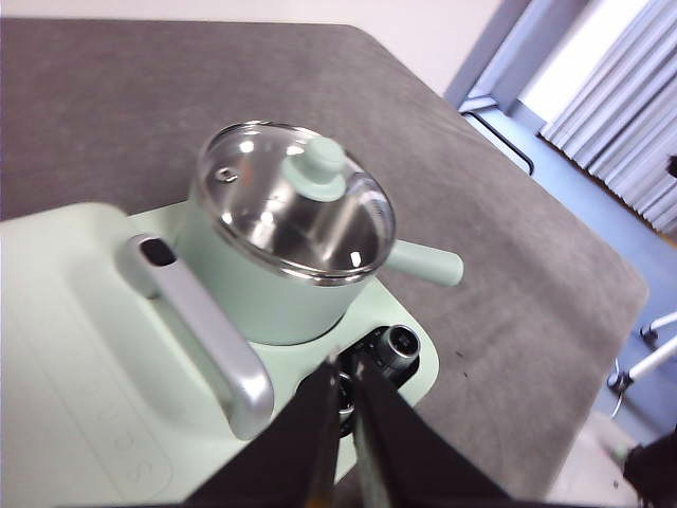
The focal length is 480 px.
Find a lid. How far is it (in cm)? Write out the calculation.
Location: (280, 189)
Edges: (200, 159), (391, 244)
Span in pixels = sqrt((391 - 200)**2 + (244 - 159)**2) = 209 px
True span ~ 15.1 cm
Distance from the camera = focal length * true span / span in pixels = 480 * 15.1 / 209 = 34.7 cm
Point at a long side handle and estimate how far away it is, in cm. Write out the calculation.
Location: (436, 265)
Edges: (420, 278), (430, 248)
Span in pixels = sqrt((430 - 420)**2 + (278 - 248)**2) = 32 px
True span ~ 2.9 cm
Distance from the camera = focal length * true span / span in pixels = 480 * 2.9 / 32 = 43.5 cm
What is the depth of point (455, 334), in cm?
54.8
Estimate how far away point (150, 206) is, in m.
0.481
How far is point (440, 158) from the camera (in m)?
0.816
